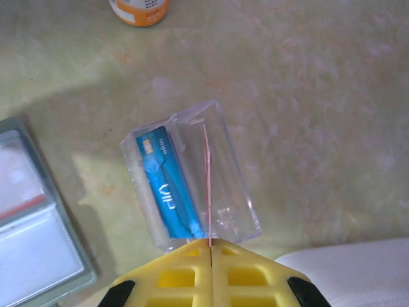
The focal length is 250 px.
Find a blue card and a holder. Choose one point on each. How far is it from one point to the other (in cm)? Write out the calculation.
Blue card: at (167, 185), depth ~ 19.7 cm
Holder: at (37, 236), depth ~ 20.7 cm
Offset across the image ~ 12.0 cm
Depth offset = 20.7 - 19.7 = 1.0 cm
Distance = sqrt(offset across the image**2 + depth offset**2) = sqrt(12.0**2 + 1.0**2) = 12.0 cm
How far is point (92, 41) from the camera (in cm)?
22.4
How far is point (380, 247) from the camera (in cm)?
23.7
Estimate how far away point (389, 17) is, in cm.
26.9
